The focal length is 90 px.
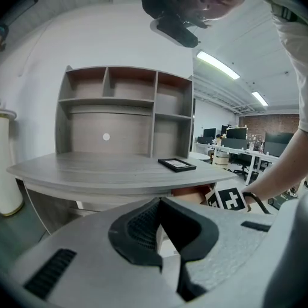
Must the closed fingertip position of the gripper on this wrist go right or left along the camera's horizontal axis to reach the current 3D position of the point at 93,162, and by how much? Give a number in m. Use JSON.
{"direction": "left", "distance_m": 0.295}

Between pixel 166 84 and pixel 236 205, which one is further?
pixel 166 84

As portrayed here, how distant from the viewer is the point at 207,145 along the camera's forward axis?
9.759ft

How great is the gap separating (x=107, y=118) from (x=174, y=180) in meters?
0.591

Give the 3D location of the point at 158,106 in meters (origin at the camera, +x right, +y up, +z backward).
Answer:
(0.026, 0.353, -0.622)

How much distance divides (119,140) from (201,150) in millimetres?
4028

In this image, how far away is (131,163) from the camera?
0.422 m

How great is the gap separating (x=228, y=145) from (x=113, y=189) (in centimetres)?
290.7

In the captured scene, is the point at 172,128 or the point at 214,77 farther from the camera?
the point at 214,77

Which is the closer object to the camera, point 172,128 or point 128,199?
point 128,199

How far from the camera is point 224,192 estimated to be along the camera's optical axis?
0.516 ft

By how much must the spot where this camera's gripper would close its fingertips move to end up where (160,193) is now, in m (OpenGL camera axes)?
(0.007, -0.070, -0.159)

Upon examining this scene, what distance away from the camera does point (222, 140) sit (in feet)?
7.588

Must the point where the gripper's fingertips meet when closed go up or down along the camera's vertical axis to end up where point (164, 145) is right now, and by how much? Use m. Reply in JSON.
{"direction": "up", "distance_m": 0.115}

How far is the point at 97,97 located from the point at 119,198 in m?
0.534

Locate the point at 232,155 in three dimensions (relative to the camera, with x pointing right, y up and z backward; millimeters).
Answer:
(2795, -59, -2607)

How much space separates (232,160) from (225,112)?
2.665m

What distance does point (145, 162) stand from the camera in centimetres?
44.6

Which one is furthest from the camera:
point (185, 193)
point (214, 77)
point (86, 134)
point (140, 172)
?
point (214, 77)

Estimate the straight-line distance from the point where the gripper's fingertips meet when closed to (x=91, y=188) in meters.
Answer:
0.195

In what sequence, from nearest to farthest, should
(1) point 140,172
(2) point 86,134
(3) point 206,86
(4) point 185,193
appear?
(1) point 140,172 → (4) point 185,193 → (2) point 86,134 → (3) point 206,86

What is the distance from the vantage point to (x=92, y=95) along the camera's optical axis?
518 mm

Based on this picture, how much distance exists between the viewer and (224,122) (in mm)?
3830

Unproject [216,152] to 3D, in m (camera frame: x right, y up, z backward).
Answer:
(2.060, 0.047, -2.606)

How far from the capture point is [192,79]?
0.507 metres

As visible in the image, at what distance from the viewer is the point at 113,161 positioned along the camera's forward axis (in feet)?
1.411

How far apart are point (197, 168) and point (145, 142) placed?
40.8cm
